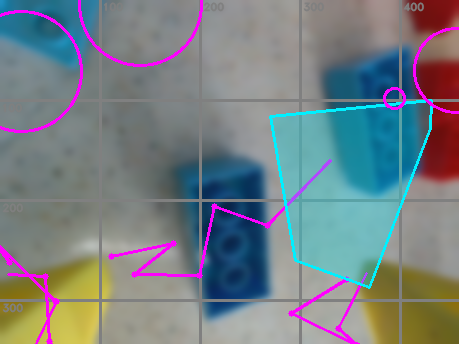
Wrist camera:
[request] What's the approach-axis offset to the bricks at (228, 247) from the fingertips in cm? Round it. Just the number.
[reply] 2
